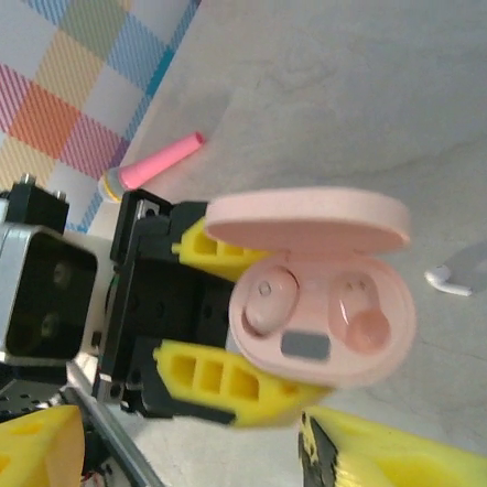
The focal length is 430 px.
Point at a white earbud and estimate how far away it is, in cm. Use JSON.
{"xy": [437, 276], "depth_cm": 31.9}
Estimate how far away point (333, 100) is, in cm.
44.4
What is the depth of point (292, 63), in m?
0.50
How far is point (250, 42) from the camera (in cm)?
56.9
